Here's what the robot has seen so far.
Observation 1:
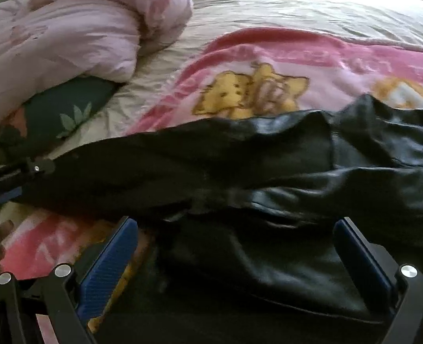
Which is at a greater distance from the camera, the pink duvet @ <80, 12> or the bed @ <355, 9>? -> The bed
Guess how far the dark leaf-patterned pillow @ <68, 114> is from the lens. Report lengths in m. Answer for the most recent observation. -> Around 0.496 m
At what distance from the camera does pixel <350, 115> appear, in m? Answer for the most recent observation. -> Around 0.264 m
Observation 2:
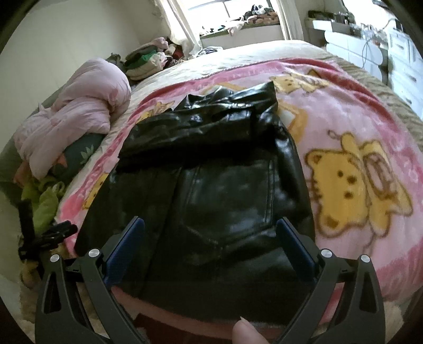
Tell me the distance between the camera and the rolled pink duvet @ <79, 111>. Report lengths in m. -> Around 0.577 m
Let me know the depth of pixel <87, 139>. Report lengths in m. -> Around 0.659 m
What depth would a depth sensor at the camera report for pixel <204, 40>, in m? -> Around 2.075 m
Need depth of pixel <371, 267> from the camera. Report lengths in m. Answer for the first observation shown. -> Around 0.070 m
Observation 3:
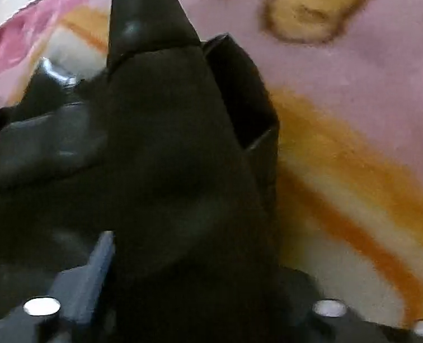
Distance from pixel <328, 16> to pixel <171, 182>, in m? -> Around 0.113 m
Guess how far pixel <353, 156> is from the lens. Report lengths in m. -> Around 0.117 m
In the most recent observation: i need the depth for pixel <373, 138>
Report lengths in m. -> Around 0.115 m
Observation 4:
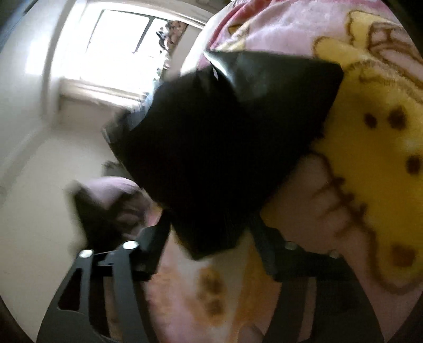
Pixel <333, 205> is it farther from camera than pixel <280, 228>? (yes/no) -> No
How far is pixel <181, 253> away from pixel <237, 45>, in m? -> Around 0.474 m
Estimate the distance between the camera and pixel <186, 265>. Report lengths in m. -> Around 0.278 m
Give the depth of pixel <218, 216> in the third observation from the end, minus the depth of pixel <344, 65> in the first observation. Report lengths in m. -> -0.183 m
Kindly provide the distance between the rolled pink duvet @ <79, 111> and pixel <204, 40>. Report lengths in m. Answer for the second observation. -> Around 2.512 m
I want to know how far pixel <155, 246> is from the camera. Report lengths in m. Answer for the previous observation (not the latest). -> Around 0.090 m
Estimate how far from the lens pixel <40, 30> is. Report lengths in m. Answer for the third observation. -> Around 0.375 m
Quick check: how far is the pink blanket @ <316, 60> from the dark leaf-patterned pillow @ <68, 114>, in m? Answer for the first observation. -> Around 0.572 m
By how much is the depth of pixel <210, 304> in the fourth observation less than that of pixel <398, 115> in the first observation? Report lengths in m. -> 0.093 m
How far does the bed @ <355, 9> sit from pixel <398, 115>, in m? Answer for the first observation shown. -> Around 0.723 m
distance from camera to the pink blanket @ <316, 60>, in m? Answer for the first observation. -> Around 0.421 m
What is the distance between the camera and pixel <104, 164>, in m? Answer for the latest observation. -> Around 2.138 m
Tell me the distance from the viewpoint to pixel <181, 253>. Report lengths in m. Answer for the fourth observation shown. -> Around 0.311 m
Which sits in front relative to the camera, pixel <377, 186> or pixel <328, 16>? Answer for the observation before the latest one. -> Pixel <377, 186>
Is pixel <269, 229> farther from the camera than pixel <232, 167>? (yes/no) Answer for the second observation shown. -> No
